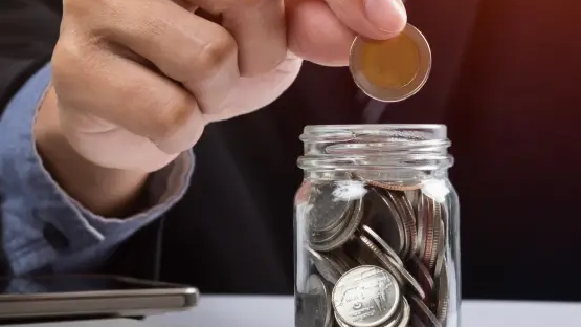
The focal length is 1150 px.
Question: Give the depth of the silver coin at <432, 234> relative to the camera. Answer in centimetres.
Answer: approx. 34.4 cm

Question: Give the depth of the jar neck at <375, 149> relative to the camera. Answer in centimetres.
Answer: approx. 34.9 cm

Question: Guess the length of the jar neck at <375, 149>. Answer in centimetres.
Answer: approx. 4.4 cm

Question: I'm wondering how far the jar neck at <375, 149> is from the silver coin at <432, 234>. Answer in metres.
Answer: approx. 0.031 m

